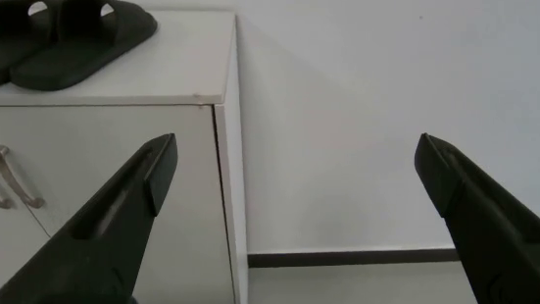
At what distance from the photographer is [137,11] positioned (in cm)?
41.8

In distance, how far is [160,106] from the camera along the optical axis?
0.310 metres

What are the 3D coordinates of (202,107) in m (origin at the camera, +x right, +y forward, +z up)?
(-0.065, 0.311, 0.043)

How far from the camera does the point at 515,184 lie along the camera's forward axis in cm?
73.9

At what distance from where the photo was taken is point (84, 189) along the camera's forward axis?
0.371 metres

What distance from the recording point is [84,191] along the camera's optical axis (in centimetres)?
37.3

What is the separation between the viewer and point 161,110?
1.022 ft

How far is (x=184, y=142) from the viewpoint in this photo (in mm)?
331

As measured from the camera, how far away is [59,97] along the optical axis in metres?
0.305
